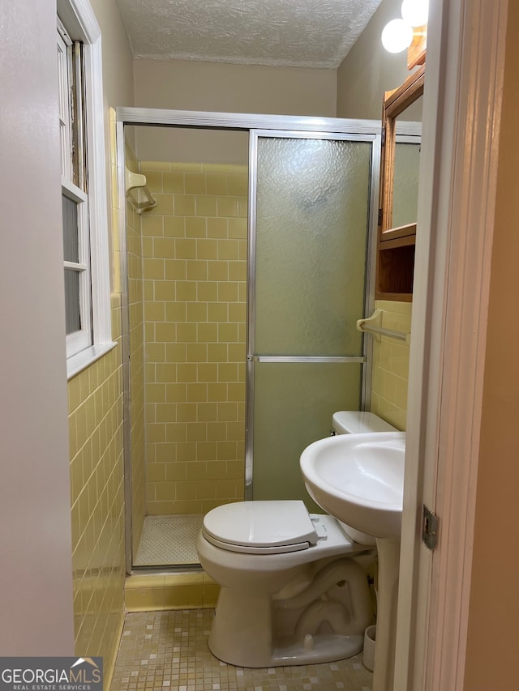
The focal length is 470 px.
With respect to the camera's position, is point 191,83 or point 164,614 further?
point 191,83

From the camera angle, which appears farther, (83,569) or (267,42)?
(267,42)

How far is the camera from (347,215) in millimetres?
2029

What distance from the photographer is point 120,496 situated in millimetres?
1949

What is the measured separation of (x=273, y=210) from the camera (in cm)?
198

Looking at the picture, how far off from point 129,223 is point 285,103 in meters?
1.18

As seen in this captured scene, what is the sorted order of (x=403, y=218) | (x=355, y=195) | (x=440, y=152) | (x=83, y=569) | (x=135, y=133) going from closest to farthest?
1. (x=440, y=152)
2. (x=83, y=569)
3. (x=403, y=218)
4. (x=355, y=195)
5. (x=135, y=133)

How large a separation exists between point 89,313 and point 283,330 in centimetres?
81

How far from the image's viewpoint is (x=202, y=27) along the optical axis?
2225 millimetres

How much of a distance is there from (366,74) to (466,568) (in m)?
2.22

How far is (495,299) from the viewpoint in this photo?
25.9 inches

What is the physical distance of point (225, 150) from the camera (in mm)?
2668

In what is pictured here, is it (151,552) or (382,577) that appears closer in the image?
(382,577)

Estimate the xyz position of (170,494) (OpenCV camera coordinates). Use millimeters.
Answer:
(-539, 905, 2850)

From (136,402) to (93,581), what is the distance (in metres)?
1.19

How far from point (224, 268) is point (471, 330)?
7.16 ft

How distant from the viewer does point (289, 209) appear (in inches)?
78.3

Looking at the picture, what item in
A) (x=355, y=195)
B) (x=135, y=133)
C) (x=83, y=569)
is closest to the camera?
(x=83, y=569)

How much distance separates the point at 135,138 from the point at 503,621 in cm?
264

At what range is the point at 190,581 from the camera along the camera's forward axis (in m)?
2.10

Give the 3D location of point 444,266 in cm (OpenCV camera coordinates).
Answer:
(27, -12, 68)

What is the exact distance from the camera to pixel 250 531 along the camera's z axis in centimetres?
173

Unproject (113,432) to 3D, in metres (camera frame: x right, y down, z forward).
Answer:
(-0.56, 0.33, 1.80)
